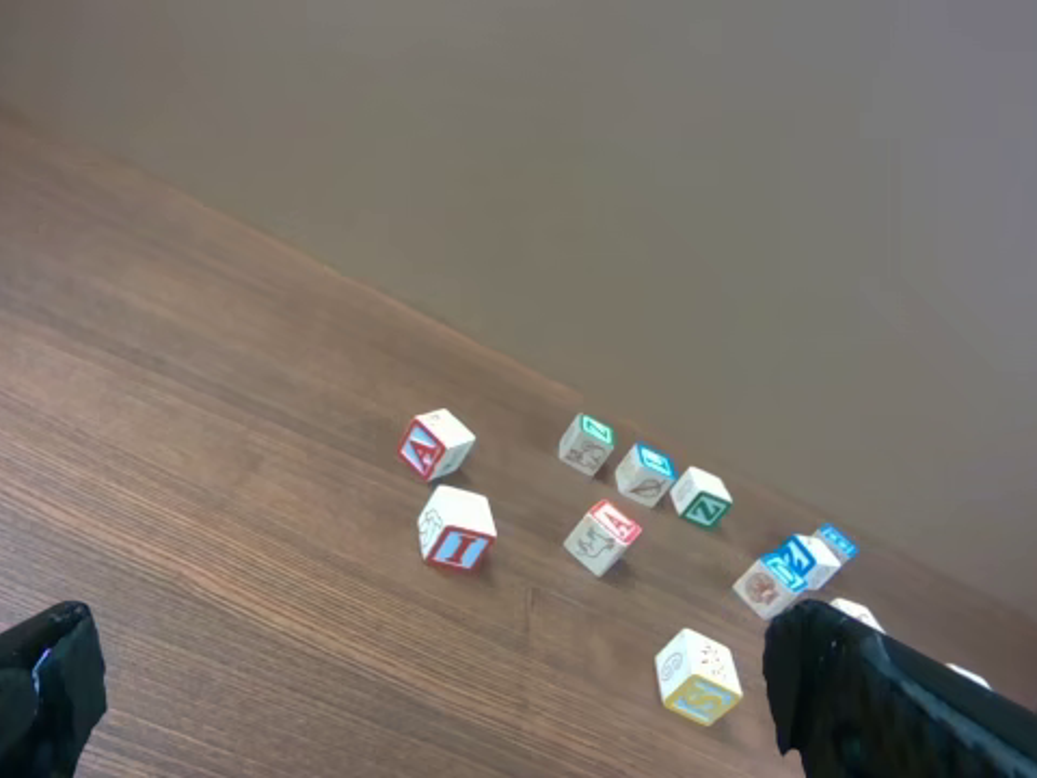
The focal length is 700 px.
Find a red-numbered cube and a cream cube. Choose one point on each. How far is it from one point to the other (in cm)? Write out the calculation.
Red-numbered cube: pixel (456, 530), depth ≈ 35.5 cm
Cream cube: pixel (696, 673), depth ≈ 34.4 cm
Gap in the image plane ≈ 13.7 cm
Depth gap = 35.5 - 34.4 = 1.1 cm
Straight-line distance = √(gap in the image plane² + depth gap²) = √(13.7² + 1.1²) = 13.7 cm
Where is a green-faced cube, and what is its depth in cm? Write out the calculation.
Position in the image: (701, 498)
Edge pixels: (680, 480), (722, 515)
Size in pixels = √((722 - 680)² + (515 - 480)²) = 55 px
Physical size ≈ 3.9 cm
Depth = focal length · physical size / size in pixels = 700 · 3.9 / 55 = 49.6 cm
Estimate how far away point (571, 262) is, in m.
0.592
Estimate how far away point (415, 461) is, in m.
0.424
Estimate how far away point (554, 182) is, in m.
0.565
